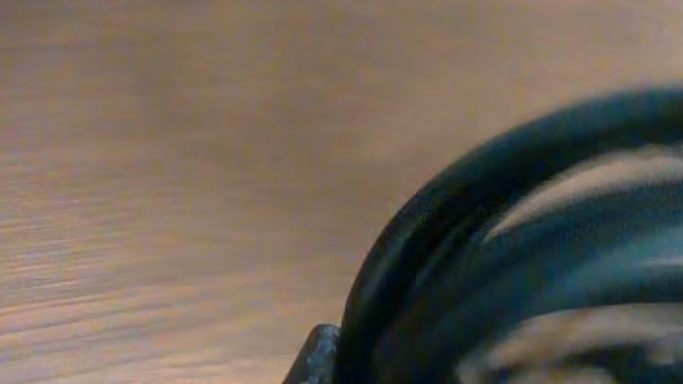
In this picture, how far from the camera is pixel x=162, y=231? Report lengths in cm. Depth: 27.6 centimetres.
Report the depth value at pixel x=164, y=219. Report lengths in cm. About 27.7 centimetres.
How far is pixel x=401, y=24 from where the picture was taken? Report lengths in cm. Around 28.2 centimetres.
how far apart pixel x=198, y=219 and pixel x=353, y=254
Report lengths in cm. About 6.9 centimetres apart.
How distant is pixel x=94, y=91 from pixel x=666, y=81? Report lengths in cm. Around 26.2 centimetres, point to point.
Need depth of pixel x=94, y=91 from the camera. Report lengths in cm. Roughly 28.2 centimetres from the viewpoint.
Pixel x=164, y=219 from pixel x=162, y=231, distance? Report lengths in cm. Just about 0.5 centimetres.
